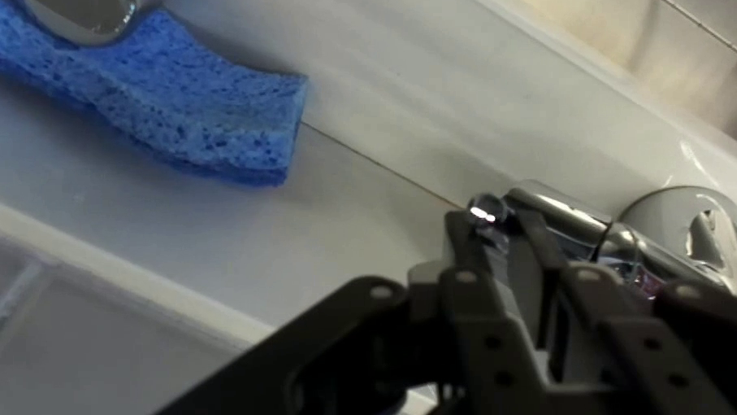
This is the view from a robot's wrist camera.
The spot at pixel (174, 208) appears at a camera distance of 217 mm.
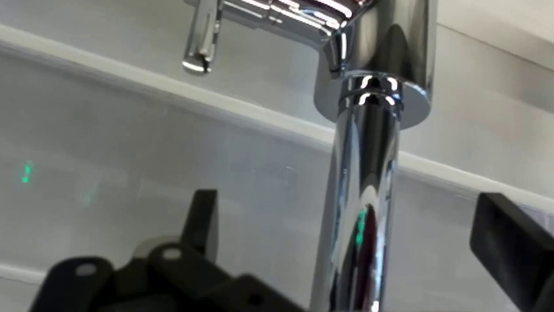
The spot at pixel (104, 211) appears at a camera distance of 226 mm.
